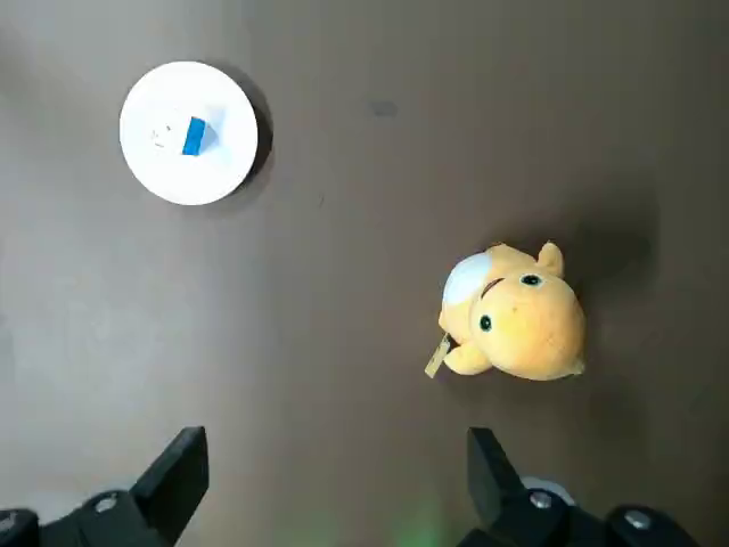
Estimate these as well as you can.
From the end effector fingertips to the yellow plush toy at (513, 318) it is 29.9cm.
